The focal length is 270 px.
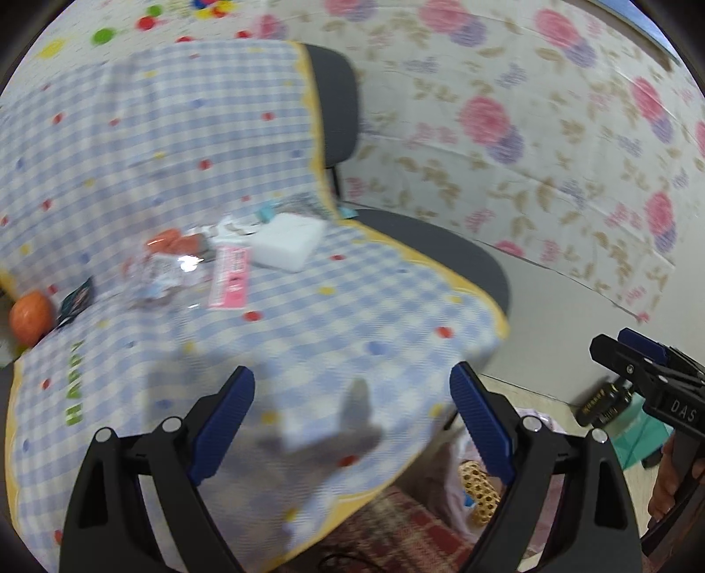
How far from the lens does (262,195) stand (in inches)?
15.88

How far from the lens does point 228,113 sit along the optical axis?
302 millimetres

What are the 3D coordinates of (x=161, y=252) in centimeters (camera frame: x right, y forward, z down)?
(-21.1, 24.5, -5.0)

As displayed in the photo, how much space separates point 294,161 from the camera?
0.411 m

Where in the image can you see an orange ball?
(31, 318)

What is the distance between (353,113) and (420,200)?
0.829 feet

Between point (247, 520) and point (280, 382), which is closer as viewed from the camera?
point (247, 520)

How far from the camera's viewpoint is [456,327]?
250 millimetres

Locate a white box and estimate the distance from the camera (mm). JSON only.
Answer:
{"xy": [288, 240], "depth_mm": 306}

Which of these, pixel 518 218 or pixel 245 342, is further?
pixel 518 218

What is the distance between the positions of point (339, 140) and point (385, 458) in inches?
19.49

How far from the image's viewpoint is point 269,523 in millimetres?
116

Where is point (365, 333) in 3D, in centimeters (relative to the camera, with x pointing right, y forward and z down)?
(1.2, 23.3, 3.0)

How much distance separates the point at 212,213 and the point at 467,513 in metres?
0.564

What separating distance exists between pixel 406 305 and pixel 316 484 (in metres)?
0.185

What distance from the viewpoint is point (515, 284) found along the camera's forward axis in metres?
0.582

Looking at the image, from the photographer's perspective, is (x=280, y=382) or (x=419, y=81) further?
(x=419, y=81)

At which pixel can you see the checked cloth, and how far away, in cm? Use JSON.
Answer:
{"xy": [309, 318], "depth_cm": 24.0}

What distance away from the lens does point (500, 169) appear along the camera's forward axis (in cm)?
46.6

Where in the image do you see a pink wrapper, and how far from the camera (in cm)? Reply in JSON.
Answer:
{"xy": [230, 278], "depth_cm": 26.5}

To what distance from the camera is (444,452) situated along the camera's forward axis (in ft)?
1.132
